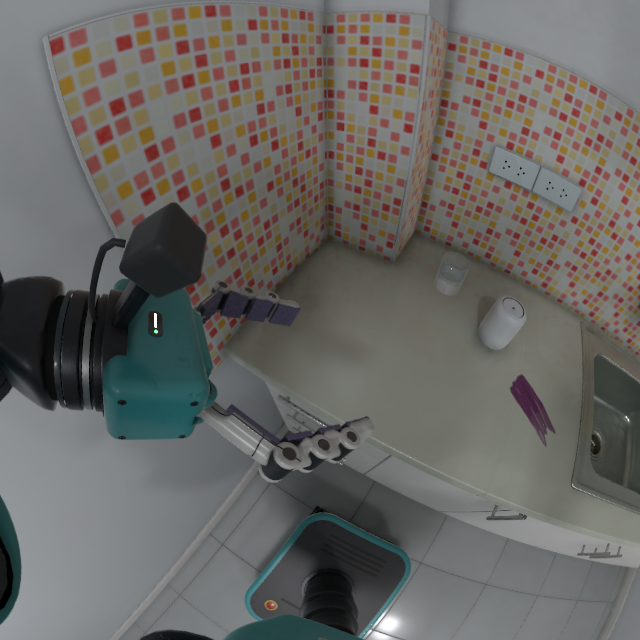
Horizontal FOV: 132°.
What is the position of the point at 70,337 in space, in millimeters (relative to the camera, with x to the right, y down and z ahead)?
(-108, 8, 86)

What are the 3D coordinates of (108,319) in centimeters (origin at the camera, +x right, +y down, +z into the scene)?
(-9.4, 0.0, 9.9)

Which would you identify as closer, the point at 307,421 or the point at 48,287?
the point at 48,287

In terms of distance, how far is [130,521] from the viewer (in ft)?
1.52

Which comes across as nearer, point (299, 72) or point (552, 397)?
point (299, 72)

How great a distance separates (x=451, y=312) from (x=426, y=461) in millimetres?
349

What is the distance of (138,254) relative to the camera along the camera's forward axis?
7.4cm

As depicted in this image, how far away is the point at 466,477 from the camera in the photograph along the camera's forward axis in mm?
388

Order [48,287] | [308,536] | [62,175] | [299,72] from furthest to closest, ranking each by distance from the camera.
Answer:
[308,536] > [299,72] > [62,175] > [48,287]

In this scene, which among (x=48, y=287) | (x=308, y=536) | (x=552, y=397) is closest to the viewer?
(x=48, y=287)

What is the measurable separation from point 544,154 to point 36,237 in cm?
88.9

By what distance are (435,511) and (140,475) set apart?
3.958ft

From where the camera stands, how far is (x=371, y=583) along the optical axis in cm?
66.8

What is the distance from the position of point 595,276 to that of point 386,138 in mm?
670

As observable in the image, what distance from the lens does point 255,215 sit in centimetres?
47.6

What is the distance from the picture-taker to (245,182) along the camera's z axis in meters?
0.41

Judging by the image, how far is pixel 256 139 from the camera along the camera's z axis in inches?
15.00

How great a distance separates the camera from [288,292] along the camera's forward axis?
2.136ft

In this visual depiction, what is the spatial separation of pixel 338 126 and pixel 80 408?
63.5cm

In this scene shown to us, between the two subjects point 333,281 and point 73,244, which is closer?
point 73,244

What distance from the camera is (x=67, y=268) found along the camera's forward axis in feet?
0.73

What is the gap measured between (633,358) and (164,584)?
2079 millimetres

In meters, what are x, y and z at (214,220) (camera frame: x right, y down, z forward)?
(-0.166, -0.157, 0.398)
